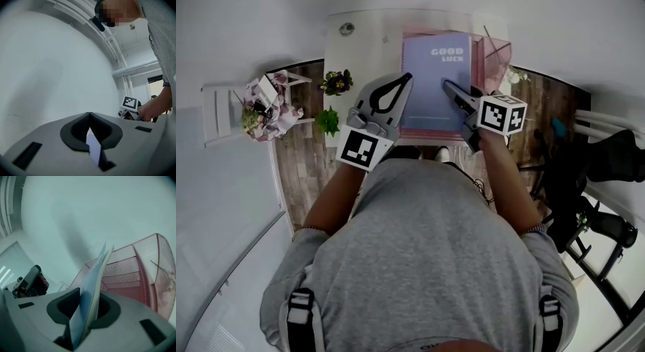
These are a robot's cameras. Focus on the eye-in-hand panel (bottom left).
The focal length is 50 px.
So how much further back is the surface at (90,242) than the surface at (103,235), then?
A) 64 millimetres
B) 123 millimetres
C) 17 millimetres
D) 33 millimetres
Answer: A) 64 millimetres
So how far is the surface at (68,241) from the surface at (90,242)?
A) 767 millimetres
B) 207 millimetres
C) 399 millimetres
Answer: B) 207 millimetres
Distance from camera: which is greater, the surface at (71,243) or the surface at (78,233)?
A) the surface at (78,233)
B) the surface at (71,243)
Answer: B) the surface at (71,243)
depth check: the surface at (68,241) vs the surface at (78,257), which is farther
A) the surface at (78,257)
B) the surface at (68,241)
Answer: A) the surface at (78,257)
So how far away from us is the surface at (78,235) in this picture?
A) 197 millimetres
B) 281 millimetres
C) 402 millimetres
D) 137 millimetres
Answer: C) 402 millimetres
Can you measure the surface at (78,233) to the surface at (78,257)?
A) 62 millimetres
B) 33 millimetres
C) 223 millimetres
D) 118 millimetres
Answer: C) 223 millimetres
